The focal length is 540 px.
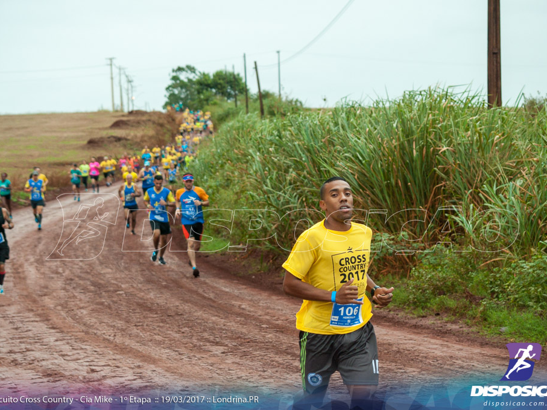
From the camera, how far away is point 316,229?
3.86 meters

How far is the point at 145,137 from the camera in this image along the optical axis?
60.3 metres

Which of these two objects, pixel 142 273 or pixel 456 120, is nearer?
pixel 456 120

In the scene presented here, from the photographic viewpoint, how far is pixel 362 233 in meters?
3.98

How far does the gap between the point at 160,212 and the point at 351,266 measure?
368 inches

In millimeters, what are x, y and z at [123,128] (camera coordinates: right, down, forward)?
(-19496, -9983, 70354)

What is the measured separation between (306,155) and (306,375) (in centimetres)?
876

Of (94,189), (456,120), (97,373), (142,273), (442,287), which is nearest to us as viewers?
(97,373)

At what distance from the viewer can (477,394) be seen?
5.13m

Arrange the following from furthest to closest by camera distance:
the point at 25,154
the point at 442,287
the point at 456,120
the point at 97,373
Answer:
the point at 25,154, the point at 456,120, the point at 442,287, the point at 97,373

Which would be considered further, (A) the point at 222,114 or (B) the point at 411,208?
(A) the point at 222,114

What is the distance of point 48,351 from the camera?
7032mm

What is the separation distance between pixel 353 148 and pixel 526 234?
3.86m

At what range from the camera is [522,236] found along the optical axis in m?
8.47

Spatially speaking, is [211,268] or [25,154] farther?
[25,154]

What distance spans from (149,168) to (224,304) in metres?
10.4

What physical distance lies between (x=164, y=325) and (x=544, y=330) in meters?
5.34

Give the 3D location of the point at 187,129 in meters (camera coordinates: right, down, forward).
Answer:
(-8.91, -7.88, 56.33)

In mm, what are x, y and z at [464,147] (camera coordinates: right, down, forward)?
(3564, -1074, 10049)

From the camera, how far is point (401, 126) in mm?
10596

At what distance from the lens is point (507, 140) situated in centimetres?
1017

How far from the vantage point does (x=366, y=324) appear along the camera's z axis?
12.9ft

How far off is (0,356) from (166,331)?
217 cm
